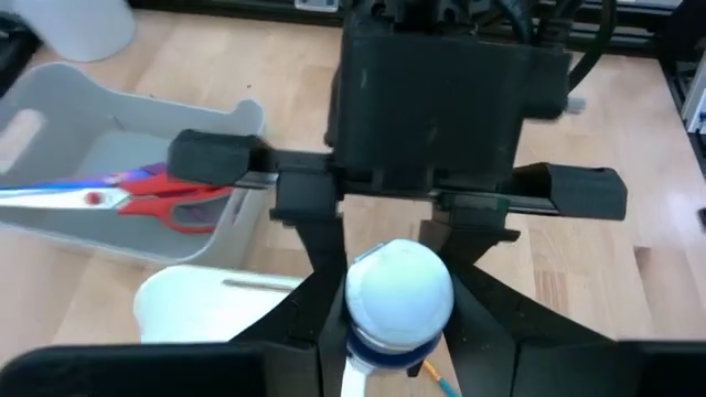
- I'm about to grab the white cap. How wide is it?
- approximately 2.6 cm
- Depth reading at the scissors?
- approximately 26.3 cm
- How much distance separates the camera from the white cap?
- approximately 8.4 cm
